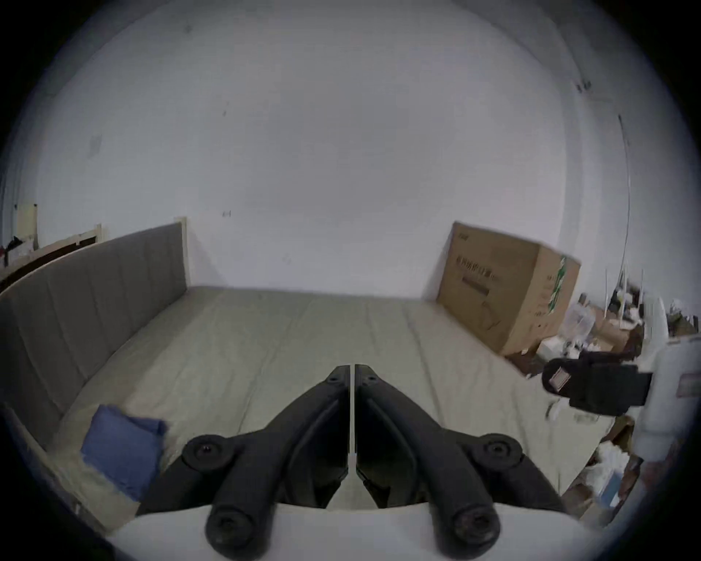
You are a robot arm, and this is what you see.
Q1. How much greater is the camera distance to the point at (531, 231) than to the point at (238, 209), in meters?
A1. 0.307 m

Q2. which is deeper the point at (449, 425) or the olive bed sheet at (288, 340)
A2. the olive bed sheet at (288, 340)

Q3. Please report the distance between the lens and the point at (329, 103). Measure in meters.
A3. 0.783 m

Q4. Which lies at the greater depth: the point at (225, 289) or the point at (289, 351)?
A4. the point at (225, 289)

Q5. Estimate the true distance between the point at (329, 103) and the point at (531, 231). Measure in meters.
A5. 1.680 m

